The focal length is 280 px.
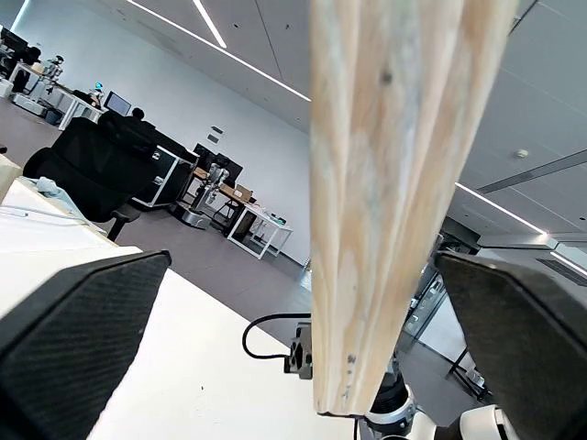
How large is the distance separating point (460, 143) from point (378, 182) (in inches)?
0.72

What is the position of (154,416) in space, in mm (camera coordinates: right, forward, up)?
(-177, 340, -216)

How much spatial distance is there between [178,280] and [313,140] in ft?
2.385

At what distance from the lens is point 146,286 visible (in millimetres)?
79

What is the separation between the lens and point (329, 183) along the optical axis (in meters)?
0.063

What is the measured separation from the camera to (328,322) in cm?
8.9

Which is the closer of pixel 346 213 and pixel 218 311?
pixel 346 213

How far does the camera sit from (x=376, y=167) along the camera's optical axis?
6.0cm

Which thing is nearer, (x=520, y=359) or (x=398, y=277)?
(x=520, y=359)

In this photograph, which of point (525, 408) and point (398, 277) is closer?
point (525, 408)

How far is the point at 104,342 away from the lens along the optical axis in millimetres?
61

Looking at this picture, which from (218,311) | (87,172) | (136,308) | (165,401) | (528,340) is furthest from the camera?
(87,172)

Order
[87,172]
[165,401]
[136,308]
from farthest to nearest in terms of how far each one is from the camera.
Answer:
[87,172]
[165,401]
[136,308]

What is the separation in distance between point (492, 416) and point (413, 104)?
1.620 ft

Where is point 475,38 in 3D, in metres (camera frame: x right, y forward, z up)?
(0.031, 0.049, 0.036)

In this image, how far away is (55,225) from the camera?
0.618 meters

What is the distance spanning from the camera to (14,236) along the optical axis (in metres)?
0.499

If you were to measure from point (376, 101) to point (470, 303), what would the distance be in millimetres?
54

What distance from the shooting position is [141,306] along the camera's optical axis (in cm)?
7.7

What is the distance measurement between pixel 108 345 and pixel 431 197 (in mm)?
82

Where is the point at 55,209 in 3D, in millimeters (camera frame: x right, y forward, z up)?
(-599, 682, 76)

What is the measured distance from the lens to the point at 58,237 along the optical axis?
58.2 centimetres

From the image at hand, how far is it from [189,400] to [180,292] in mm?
310
